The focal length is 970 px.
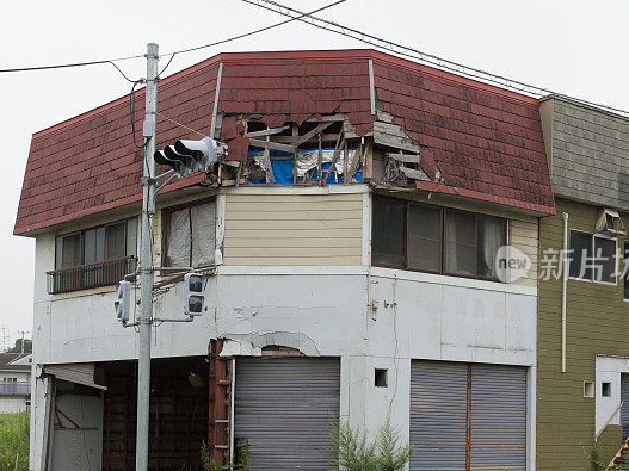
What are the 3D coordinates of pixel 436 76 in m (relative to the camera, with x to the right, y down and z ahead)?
(2.45, -3.20, 19.73)

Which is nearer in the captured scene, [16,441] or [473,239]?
[473,239]

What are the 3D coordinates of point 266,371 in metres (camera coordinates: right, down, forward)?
(-0.90, 2.56, 18.12)

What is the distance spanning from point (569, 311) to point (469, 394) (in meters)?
3.42

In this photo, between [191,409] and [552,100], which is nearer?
[552,100]

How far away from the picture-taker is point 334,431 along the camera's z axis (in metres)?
17.7

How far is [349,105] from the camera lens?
18220 mm

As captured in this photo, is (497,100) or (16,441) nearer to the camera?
(497,100)

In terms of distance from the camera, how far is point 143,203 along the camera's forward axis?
1765cm

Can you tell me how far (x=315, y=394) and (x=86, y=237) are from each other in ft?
25.3

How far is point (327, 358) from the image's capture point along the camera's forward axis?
18.1m

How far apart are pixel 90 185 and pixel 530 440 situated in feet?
36.5

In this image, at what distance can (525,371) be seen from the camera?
20722 millimetres

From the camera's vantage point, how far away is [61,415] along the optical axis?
22915 mm

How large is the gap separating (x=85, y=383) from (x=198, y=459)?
5.31 metres

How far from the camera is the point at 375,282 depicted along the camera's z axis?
1815 centimetres

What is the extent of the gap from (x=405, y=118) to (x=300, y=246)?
10.3 feet

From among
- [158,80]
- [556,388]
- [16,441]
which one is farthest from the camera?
[16,441]

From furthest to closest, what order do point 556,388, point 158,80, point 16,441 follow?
1. point 16,441
2. point 556,388
3. point 158,80

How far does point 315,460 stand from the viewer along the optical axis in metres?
17.8

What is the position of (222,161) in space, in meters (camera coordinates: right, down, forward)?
(-1.72, -1.38, 18.11)

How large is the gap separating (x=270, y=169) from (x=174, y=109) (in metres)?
2.70

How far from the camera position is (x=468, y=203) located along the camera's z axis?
19781 mm
